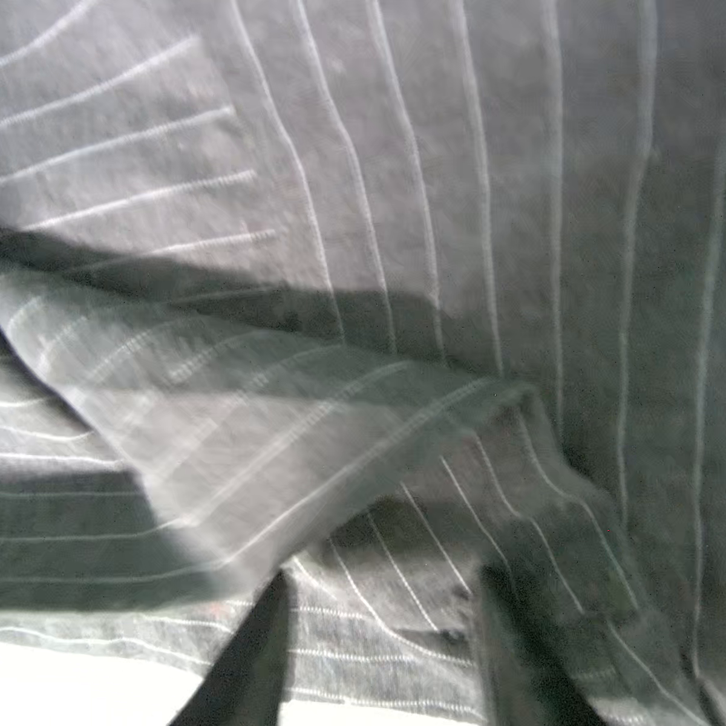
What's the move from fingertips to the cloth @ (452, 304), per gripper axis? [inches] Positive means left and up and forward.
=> [-0.7, +2.3, +0.7]
